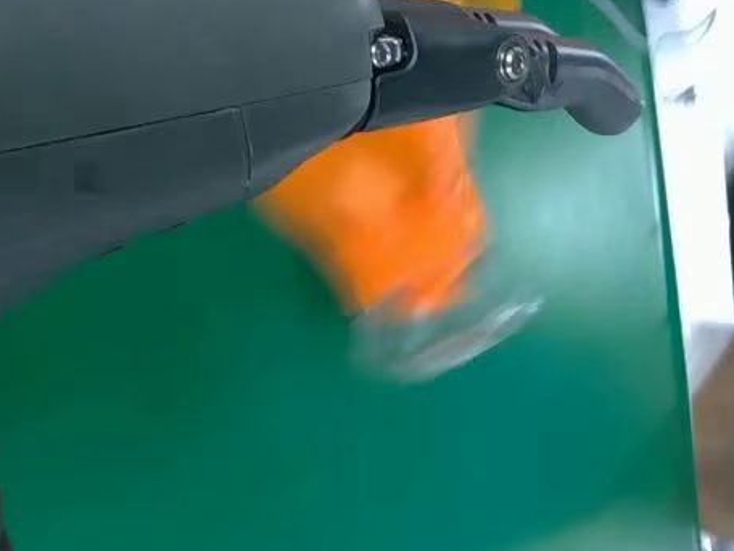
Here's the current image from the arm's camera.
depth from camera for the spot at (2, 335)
about 0.266 metres
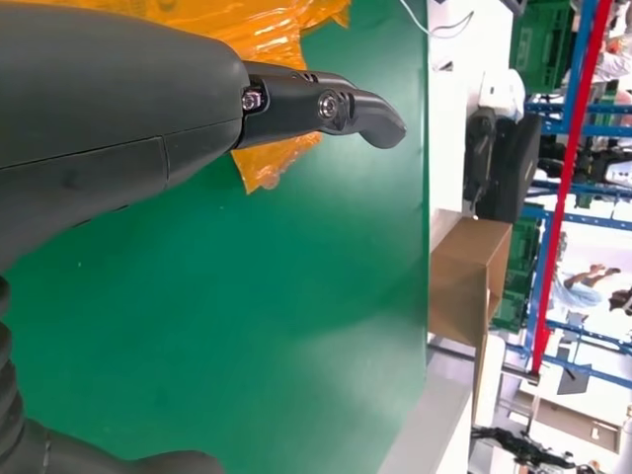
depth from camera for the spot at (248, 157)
about 0.381 metres
